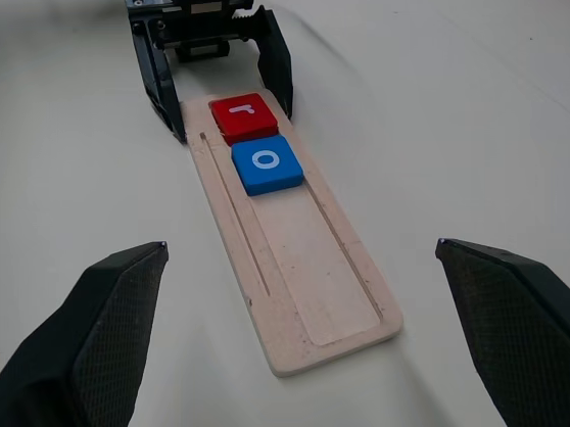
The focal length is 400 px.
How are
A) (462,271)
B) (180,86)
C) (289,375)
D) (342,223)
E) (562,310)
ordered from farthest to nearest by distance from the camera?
(180,86) → (342,223) → (289,375) → (462,271) → (562,310)

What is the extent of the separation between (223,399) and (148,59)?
18.8cm

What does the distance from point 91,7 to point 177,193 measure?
7.99 inches

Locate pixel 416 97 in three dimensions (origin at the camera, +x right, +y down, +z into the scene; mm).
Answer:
(91, -80, 284)

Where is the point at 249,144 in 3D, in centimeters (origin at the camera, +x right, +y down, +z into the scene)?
(-1.9, -3.7, 21.7)

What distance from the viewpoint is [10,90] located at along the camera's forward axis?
23.6 cm

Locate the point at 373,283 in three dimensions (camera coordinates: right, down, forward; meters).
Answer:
(0.040, 0.032, 0.185)

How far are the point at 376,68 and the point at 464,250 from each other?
237mm

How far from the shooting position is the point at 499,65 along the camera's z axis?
32.8cm

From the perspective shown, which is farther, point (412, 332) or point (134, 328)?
point (412, 332)

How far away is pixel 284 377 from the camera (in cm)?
15.9

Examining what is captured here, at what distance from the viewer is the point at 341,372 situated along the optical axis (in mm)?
163

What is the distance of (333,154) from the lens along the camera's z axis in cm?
23.7

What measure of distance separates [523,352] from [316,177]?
0.154 meters

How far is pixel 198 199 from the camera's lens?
8.02 inches

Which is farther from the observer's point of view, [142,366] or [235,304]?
[235,304]

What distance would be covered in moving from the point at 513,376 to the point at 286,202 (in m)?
0.142

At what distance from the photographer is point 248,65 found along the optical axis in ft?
0.921

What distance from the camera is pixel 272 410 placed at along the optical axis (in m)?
0.151

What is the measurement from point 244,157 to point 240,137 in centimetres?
1.8

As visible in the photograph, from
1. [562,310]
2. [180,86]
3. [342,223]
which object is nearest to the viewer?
[562,310]

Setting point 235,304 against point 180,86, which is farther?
point 180,86

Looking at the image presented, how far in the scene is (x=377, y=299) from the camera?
18.1 cm
